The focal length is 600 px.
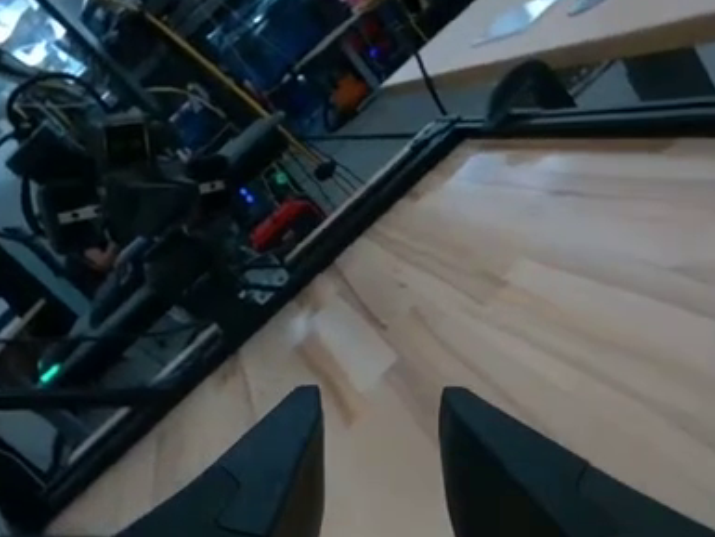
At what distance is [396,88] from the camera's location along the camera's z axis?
1.205 meters

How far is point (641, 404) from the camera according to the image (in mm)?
279

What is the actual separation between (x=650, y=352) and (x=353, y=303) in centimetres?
34.5

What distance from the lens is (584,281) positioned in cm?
38.0

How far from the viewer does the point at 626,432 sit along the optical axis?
0.896 ft

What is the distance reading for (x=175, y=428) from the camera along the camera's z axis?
0.685 meters

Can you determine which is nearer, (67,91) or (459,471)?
(459,471)

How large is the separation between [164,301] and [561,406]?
526mm

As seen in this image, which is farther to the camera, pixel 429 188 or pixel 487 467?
pixel 429 188

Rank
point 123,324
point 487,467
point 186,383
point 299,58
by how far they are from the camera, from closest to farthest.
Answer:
point 487,467
point 186,383
point 123,324
point 299,58

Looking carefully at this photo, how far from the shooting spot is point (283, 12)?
186.39 inches

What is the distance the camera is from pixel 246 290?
0.766 m

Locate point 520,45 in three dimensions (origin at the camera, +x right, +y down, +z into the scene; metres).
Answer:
(0.214, -0.294, 0.824)

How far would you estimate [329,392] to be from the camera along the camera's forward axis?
49.8 centimetres

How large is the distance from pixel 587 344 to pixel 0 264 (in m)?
4.007

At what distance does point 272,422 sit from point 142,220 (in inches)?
18.66

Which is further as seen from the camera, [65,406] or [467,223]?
[65,406]

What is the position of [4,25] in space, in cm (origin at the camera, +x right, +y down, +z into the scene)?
(-210.2, -144.8, 352.3)

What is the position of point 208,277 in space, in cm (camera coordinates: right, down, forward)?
(-18.4, 1.2, 73.7)

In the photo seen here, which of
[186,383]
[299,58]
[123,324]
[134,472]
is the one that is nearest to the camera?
[134,472]

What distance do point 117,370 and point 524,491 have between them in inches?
48.04

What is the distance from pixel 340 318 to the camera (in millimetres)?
604

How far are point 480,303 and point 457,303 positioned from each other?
0.083 feet
